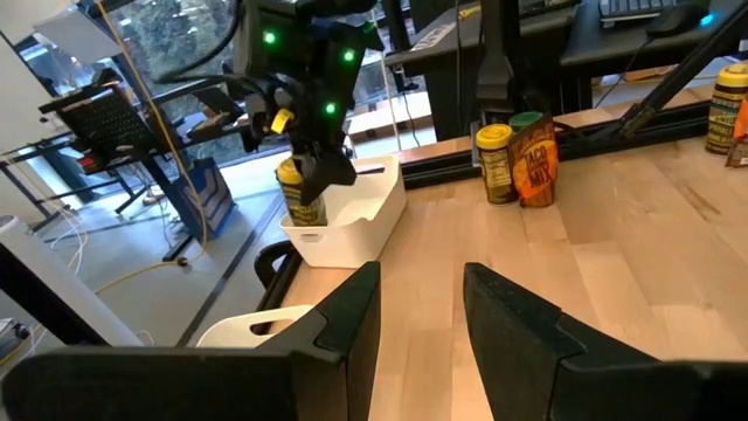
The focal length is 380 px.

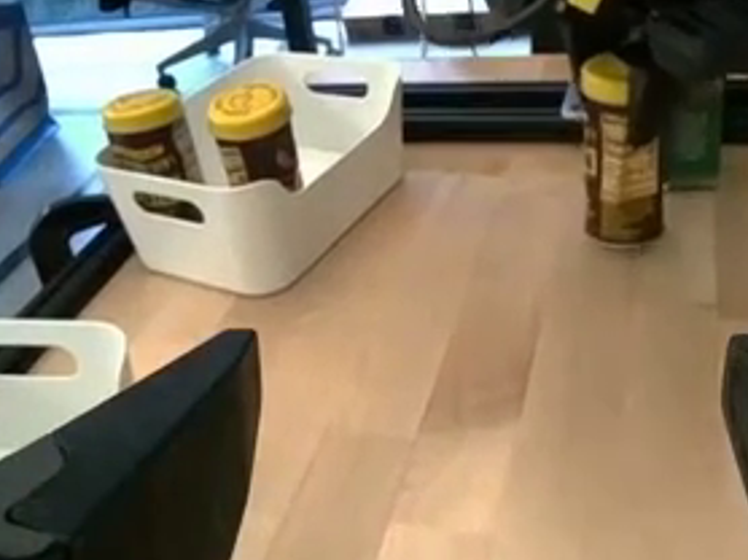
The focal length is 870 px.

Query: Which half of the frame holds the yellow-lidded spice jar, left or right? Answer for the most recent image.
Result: left
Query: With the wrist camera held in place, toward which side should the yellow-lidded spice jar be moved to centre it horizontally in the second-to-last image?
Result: left
